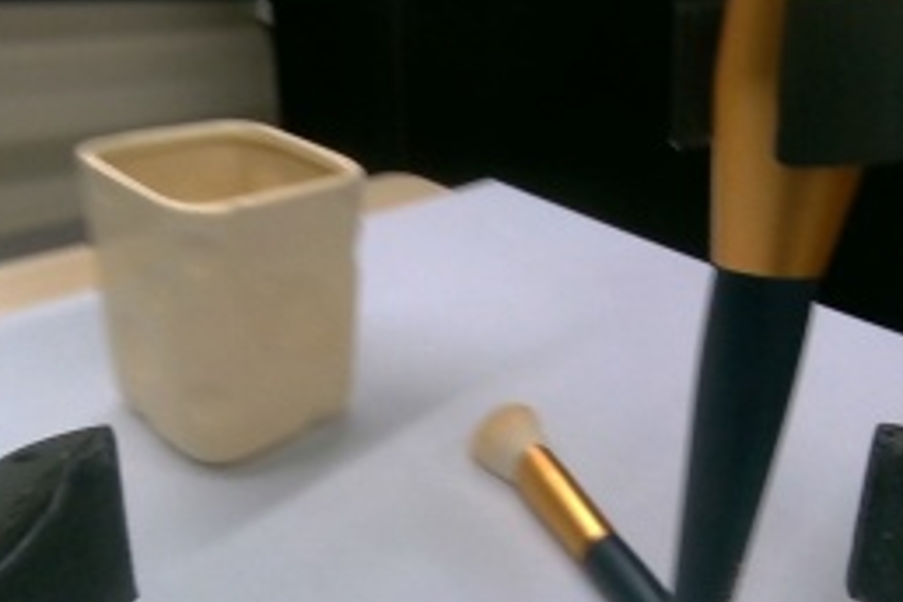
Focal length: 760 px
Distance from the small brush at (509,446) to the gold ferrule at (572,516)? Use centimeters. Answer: 4.0 cm
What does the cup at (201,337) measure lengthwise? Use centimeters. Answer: 13.2 cm
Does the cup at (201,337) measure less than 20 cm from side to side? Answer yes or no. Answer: Yes
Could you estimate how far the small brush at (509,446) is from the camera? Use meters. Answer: 0.297 m
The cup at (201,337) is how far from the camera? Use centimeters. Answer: 25.9 cm
